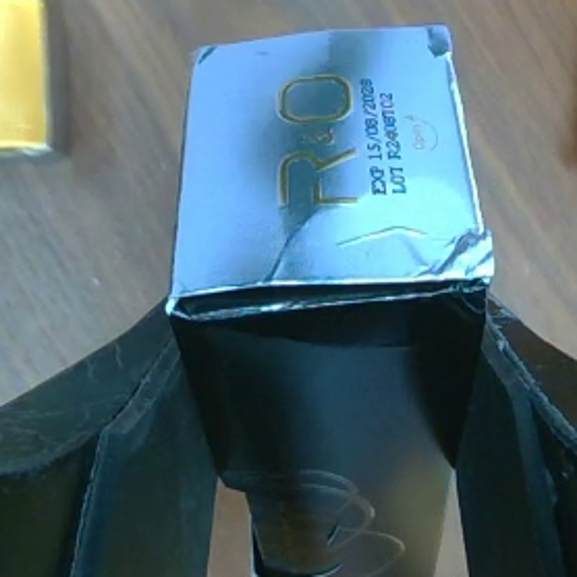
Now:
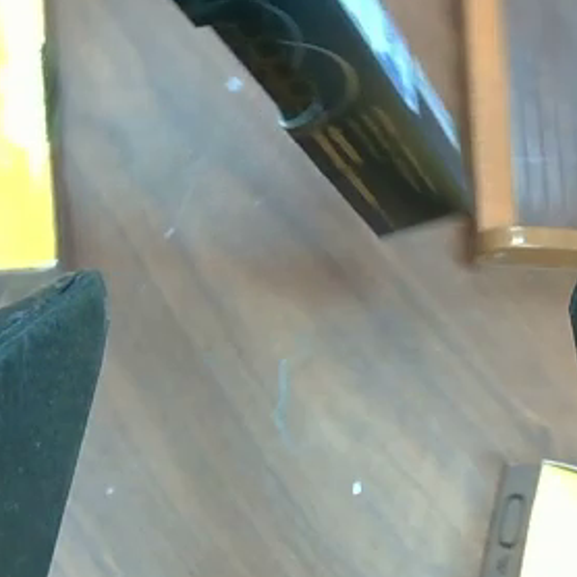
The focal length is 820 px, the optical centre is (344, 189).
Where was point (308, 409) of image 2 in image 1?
hidden
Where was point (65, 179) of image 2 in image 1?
[63, 7]
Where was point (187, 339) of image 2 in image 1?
hidden
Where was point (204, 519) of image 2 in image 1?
hidden
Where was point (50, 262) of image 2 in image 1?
[40, 147]
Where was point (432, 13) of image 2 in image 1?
out of view
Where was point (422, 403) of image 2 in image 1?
hidden
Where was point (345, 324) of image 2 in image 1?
hidden
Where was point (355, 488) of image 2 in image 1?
hidden
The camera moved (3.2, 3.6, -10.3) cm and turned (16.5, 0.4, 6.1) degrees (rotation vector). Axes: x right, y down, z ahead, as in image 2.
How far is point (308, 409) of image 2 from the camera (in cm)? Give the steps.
Match in image 1: hidden, so can't triangulate
Estimated depth: about 38.8 cm
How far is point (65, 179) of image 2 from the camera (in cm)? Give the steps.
Match in image 1: (63, 7)
Lens distortion: small
Corrected for the turn = (63, 7) rotated by (-16.5, -0.4, -6.1) degrees = (56, 276)
Parallax in y = 276 - 179 = 97 px
Pixels from centre = 276 - 189 = 87 px
Depth = (focal length * move down - pixels from centre * move ahead) / parallax = (820 * 3.6 - 87 * (-10.3)) / 97 = (2952 - (-896.1)) / 97 = 3848.1 / 97 = 39.7 cm
